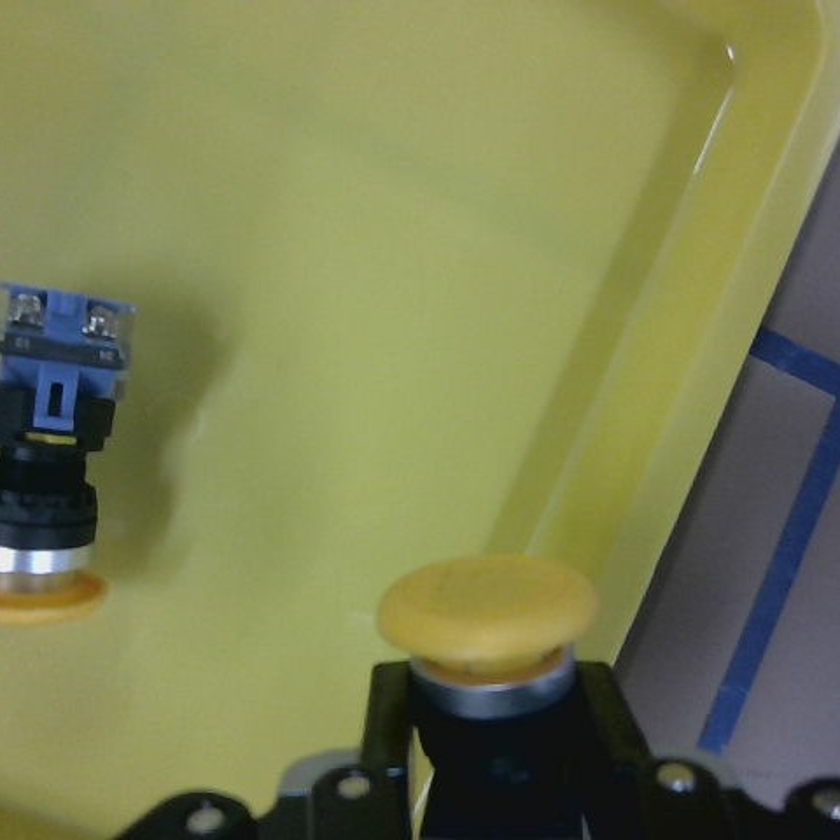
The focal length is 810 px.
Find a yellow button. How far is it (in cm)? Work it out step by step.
Location: (483, 616)
Endpoints: (378, 616), (594, 616)
Span in the image = 594 − 378 = 216 px
Real span ≈ 4.1 cm
Depth = focal length × real span / span in the image = 810 × 4.1 / 216 = 15.4 cm
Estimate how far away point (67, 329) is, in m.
0.19
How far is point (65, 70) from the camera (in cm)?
21.8
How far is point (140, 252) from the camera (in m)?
0.22
